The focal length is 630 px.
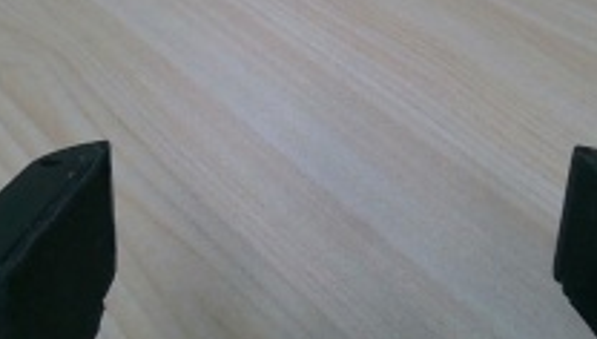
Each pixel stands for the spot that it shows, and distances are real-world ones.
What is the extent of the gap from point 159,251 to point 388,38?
0.289 ft

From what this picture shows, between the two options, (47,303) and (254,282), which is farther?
(254,282)

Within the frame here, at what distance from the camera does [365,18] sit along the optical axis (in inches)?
7.25

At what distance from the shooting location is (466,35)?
17.9cm

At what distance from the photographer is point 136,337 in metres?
0.13

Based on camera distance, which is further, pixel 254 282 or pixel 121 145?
pixel 121 145

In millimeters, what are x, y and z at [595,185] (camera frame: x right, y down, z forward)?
(42, 2, 91)

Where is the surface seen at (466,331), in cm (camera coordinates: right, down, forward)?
(3.5, 3.3, 13.3)

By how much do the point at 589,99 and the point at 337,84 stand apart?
6.6cm

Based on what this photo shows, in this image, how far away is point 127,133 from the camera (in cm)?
16.4

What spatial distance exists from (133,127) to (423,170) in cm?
7.6

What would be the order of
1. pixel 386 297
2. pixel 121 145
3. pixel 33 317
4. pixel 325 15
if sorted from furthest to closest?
pixel 325 15 > pixel 121 145 > pixel 386 297 > pixel 33 317

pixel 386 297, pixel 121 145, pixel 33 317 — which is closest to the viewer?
pixel 33 317

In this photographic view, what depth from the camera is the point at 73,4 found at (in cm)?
19.3

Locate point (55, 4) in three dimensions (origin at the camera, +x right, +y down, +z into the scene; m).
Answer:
(-0.078, -0.053, 0.194)

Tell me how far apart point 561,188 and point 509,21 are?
5.6cm

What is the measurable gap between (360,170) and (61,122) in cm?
8.2

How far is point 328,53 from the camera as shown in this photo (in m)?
0.18

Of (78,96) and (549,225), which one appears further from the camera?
(78,96)

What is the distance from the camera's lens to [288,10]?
0.19 meters

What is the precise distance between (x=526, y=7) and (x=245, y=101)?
8.9 cm

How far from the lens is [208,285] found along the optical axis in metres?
0.14

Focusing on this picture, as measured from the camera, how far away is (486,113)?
0.16 metres
